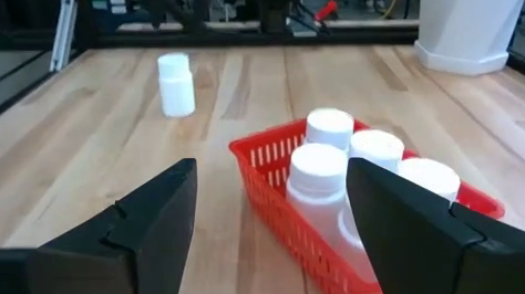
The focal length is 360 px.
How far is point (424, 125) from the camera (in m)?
0.409
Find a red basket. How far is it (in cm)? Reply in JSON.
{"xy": [261, 150], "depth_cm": 29.4}
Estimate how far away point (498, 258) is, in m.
0.054
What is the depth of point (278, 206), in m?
0.232
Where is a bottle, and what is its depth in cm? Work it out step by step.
Location: (173, 62)
Opposite edges: (172, 53), (179, 116)
Span in the image = √((179 - 172)² + (116 - 53)²) = 63 px
Physical span ≈ 7.7 cm
Depth = focal length × physical span / span in the image = 360 × 7.7 / 63 = 44.0 cm
